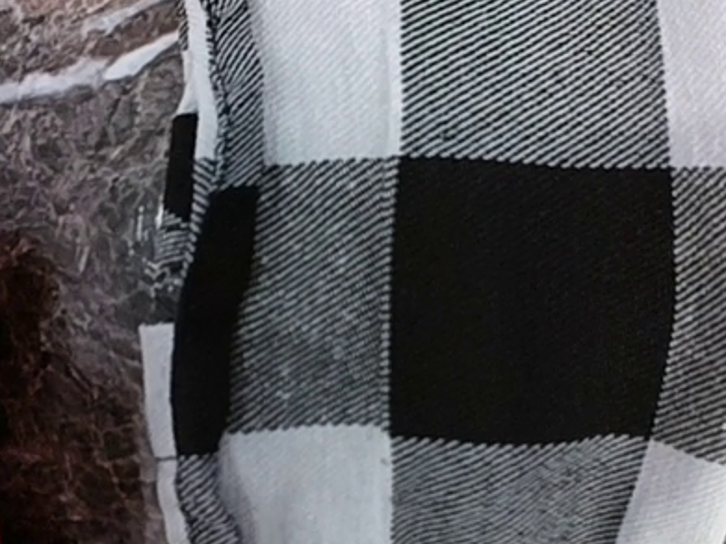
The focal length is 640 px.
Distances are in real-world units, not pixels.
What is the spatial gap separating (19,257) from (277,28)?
0.193ft

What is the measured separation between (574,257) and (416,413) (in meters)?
0.032

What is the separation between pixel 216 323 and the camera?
91 millimetres

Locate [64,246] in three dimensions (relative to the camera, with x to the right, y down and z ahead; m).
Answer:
(-0.050, -0.005, 0.100)

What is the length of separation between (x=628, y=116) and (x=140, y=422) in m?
0.090

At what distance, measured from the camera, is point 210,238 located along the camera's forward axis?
9.0 centimetres

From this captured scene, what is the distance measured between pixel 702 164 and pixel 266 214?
63mm

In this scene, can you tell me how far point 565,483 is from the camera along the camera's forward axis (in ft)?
0.289

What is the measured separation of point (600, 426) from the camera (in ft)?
0.285

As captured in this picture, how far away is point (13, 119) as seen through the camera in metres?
0.100

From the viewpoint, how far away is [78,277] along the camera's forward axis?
0.100 m

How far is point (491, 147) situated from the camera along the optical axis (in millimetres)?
88

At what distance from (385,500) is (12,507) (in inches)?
2.82

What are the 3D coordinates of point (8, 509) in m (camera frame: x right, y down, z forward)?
(-0.068, 0.044, 0.102)

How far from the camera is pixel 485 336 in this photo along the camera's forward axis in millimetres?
88

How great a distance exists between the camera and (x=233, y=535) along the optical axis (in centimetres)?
9.1

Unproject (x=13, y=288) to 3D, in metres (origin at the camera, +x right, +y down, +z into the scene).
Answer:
(-0.061, 0.002, 0.101)

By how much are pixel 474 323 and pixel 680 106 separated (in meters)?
0.044
